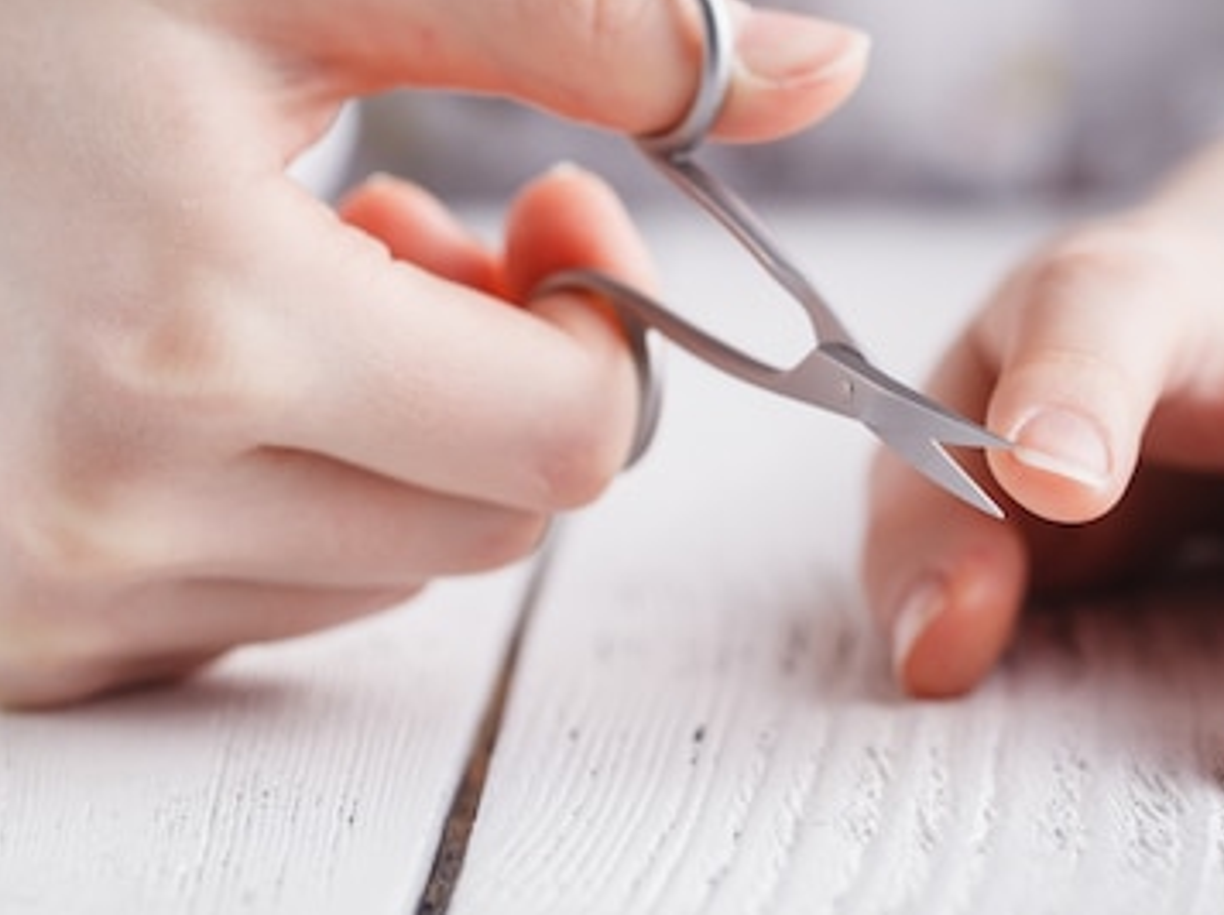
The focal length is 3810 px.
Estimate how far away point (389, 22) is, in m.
0.44
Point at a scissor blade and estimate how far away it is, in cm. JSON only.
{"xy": [903, 419], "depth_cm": 43.6}
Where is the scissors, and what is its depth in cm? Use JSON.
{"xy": [831, 337], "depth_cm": 45.2}
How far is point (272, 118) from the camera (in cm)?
44.5
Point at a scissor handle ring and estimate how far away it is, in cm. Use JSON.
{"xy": [711, 49], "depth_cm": 43.7}
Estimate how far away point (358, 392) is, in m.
0.44
